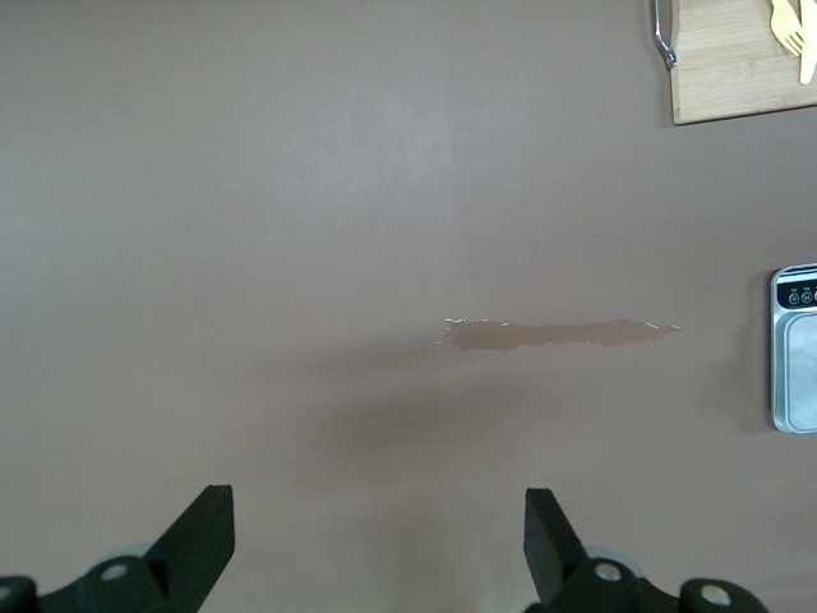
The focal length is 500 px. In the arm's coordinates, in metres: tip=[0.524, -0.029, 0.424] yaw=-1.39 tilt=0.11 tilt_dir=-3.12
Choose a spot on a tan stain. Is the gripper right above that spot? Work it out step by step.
Tan stain: at (487, 335)
Going straight down, the gripper lands at: (409, 293)
Offset right in the picture: about 0.091 m
Offset up in the picture: about -0.052 m
Picture right, in the arm's axes = (cos(yaw), sin(yaw)) = (cos(-1.39), sin(-1.39)) = (0.180, -0.984)
Picture up, in the arm's axes = (-sin(yaw), cos(yaw)) = (0.984, 0.180)
Move = offset right * picture right + offset up * picture up = 0.091 * (0.180, -0.984) + (-0.052) * (0.984, 0.180) = (-0.035, -0.099) m
New position = tip + move = (0.524, -0.029) + (-0.035, -0.099) = (0.489, -0.128) m
Length of the move = sqrt((-0.035)^2 + (-0.099)^2) = 0.105 m
Lined up (within 0.02 m)? 0.105 >= 0.02, so no
